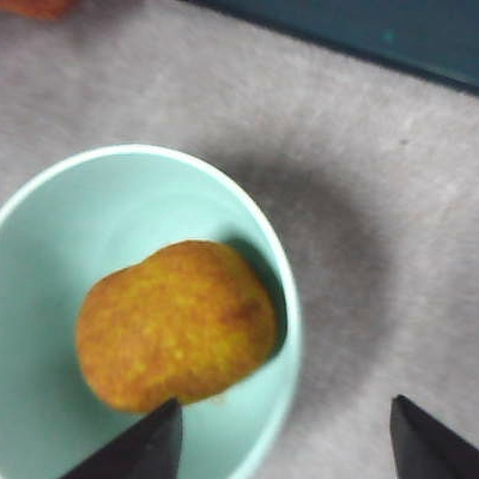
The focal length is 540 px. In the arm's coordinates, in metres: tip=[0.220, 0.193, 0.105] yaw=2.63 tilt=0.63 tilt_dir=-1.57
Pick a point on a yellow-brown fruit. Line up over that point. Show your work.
Yellow-brown fruit: at (176, 322)
Going straight down, the gripper lands at: (357, 403)
Error right in the picture ≈ -0.047 m
Error up in the picture ≈ 0.025 m
Picture right, in the arm's axes = (cos(yaw), sin(yaw)) = (cos(2.63), sin(2.63)) = (-0.872, 0.490)
Picture up, in the arm's axes = (-sin(yaw), cos(yaw)) = (-0.490, -0.872)
Move = error right × picture right + error up × picture up = -0.047 × (-0.872, 0.490) + 0.025 × (-0.490, -0.872) = (0.029, -0.045) m
Goal = tip + move = (0.220, 0.193) + (0.029, -0.045) = (0.249, 0.148) m
Distance to move = √(0.029² + (-0.045)²) = 0.054 m
Lined up before the move (within 0.02 m)? 0.054 ≥ 0.02, so no
